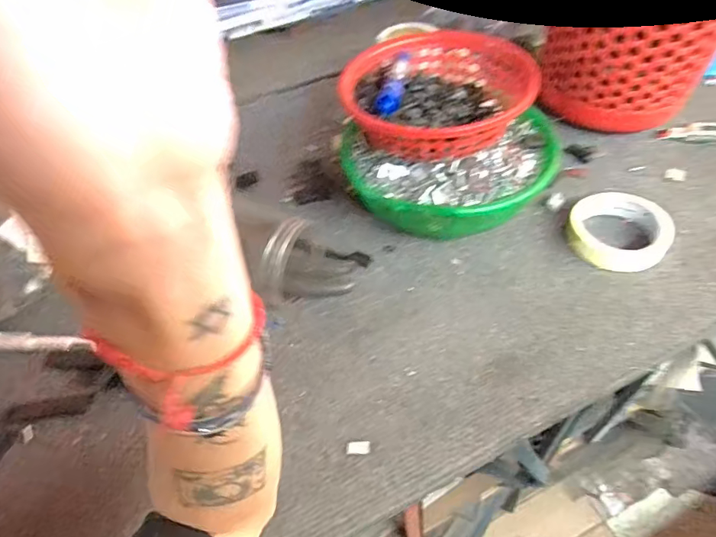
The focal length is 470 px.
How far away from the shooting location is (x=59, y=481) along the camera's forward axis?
37.9 cm

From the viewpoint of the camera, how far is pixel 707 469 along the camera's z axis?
123.7cm

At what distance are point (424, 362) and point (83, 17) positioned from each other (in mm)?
387

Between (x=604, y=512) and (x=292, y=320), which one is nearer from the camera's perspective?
(x=292, y=320)

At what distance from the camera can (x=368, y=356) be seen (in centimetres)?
44.0

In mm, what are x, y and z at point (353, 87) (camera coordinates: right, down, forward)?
(-5, -192, 503)

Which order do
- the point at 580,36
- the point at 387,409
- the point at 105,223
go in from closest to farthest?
the point at 105,223 → the point at 387,409 → the point at 580,36

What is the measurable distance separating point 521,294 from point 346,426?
21.7 centimetres

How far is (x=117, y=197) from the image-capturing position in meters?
0.090

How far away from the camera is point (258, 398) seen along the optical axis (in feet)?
0.700

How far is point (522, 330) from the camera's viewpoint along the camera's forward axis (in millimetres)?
447

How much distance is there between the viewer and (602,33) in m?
0.533

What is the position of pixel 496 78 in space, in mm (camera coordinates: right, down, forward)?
(152, -209, 520)

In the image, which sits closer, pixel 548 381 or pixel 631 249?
pixel 548 381

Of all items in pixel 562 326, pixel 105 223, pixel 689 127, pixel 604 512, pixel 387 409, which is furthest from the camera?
pixel 604 512

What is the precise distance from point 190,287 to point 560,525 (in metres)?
1.370

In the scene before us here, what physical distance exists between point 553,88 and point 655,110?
0.403 feet

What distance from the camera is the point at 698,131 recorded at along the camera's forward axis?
0.611m

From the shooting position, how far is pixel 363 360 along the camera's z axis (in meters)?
0.438

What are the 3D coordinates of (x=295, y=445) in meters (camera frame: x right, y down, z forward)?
(-0.051, 0.146, 0.390)

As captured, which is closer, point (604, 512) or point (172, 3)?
point (172, 3)

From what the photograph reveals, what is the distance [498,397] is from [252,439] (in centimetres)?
25.9

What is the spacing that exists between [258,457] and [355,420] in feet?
0.633
